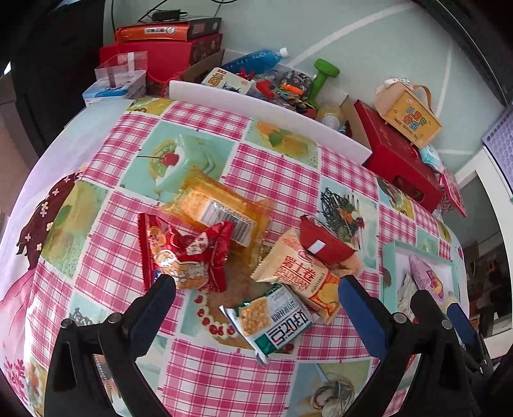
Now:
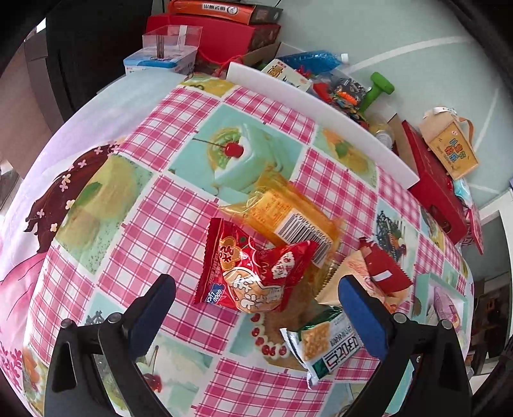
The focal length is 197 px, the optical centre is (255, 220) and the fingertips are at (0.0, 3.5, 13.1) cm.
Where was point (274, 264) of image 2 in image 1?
[189, 243]
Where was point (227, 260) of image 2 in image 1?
[154, 246]
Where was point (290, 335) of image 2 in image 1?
[227, 311]
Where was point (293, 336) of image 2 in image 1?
[230, 312]
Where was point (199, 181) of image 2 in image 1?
[144, 190]
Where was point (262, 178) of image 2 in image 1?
[184, 177]
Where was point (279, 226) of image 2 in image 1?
[200, 214]
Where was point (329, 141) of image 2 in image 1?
[262, 133]
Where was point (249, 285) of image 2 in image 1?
[171, 263]
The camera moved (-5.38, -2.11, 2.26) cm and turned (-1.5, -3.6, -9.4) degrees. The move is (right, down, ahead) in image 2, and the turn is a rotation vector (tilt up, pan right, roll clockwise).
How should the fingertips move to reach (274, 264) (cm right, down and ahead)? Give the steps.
Same point in image 1: (189, 243)
Lens distortion: small
Corrected for the turn = (189, 243) rotated by (1.5, 3.6, 9.4) degrees = (200, 228)
Parallax in x = 200 - 274 = -74 px
Pixels from centre = 200 - 255 = -55 px
Depth = (focal length × move right - pixels from centre × move ahead) / parallax = (197 × (-5.38) - (-55) × 2.26) / (-74) = (-1059.86 - (-124.3)) / (-74) = -935.56 / (-74) = 12.6 cm
Right of the camera = (x - centre x) × depth / focal length = (274 - 255) × 12.6 / 197 = 1.2 cm
Down from the camera = (y - centre y) × depth / focal length = (264 - 220) × 12.6 / 197 = 2.8 cm
Offset = (right, down, depth) - fingertips = (1.2, 2.8, 12.6) - (0.0, 3.5, 13.1) = (1.2, -0.7, -0.5) cm
Between the fingers? yes
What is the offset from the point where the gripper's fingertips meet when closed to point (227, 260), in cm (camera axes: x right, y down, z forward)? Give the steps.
Same point in image 1: (154, 246)
Lens distortion: too large to triangulate
Depth ≈ 12.2 cm
Right of the camera = (x - centre x) × depth / focal length = (227 - 255) × 12.2 / 197 = -1.7 cm
Down from the camera = (y - centre y) × depth / focal length = (260 - 220) × 12.2 / 197 = 2.5 cm
Offset = (right, down, depth) - fingertips = (-1.7, 2.5, 12.2) - (0.0, 3.5, 13.1) = (-1.7, -1.0, -0.9) cm
Between the fingers? maybe
